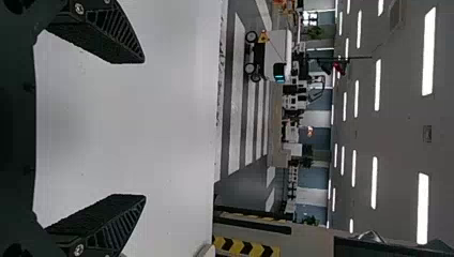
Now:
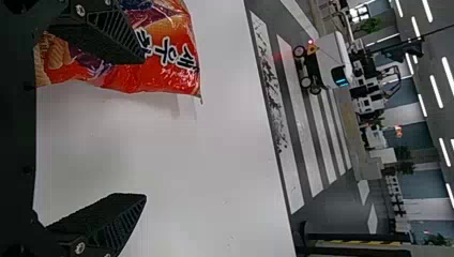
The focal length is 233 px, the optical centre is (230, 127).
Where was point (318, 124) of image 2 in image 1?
[249, 110]
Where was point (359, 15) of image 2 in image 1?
[309, 19]
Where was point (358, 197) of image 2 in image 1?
[264, 180]
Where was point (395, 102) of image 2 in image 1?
[314, 106]
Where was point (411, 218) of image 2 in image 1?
[298, 202]
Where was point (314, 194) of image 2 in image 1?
[230, 172]
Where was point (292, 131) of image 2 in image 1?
[226, 111]
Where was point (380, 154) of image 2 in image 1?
[291, 147]
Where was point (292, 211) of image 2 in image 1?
hidden
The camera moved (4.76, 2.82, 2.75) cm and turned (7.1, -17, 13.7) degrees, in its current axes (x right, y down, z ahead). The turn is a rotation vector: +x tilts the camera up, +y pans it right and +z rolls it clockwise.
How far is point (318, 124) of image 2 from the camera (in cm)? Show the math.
Same point in image 1: (249, 110)
Lens distortion: small
With the camera's turn undone = (249, 110) rotated by (-7.1, 17, -13.7) degrees = (320, 126)
Disparity in x = 320 - 318 = 2 px, too small to triangulate
Depth by eye ~ 395.0 cm
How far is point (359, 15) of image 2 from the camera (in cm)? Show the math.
Same point in image 1: (309, 19)
Lens distortion: small
With the camera's turn undone = (309, 19) rotated by (-7.1, 17, -13.7) degrees = (360, 15)
Disparity in x = 360 - 359 = 1 px, too small to triangulate
Depth by eye ~ 1205.3 cm
